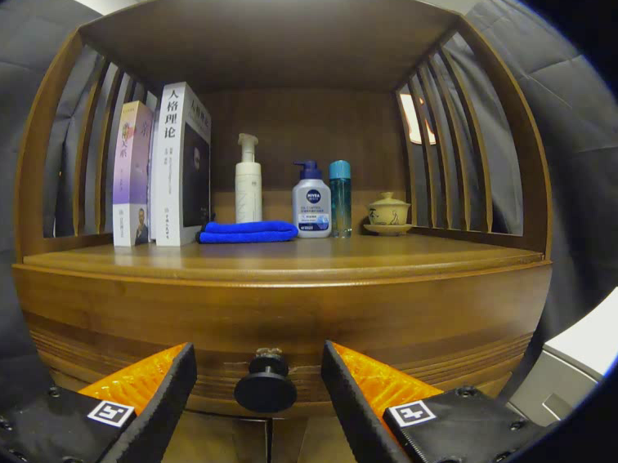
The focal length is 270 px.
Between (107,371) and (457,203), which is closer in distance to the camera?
(107,371)

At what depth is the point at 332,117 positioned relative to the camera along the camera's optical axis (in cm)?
52.6

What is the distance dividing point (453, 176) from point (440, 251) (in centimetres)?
19.8

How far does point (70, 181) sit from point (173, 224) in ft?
2.010

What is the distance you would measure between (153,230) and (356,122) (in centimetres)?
46.8

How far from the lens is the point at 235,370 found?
6.50 inches

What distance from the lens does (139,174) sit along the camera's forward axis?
1.010ft

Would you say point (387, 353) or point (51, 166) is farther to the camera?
point (51, 166)

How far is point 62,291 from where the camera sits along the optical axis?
15.3 cm

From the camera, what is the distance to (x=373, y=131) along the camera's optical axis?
1.752 ft

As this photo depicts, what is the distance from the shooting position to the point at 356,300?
0.173 m

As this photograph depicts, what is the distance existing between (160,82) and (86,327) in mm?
527

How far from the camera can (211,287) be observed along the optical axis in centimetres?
16.4

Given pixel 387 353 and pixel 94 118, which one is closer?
pixel 387 353

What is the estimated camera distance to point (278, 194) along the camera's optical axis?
20.56 inches

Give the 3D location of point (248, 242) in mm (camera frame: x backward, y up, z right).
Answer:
(-354, -16, -82)

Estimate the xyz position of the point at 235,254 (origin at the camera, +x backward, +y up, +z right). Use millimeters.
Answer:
(-250, -25, -71)
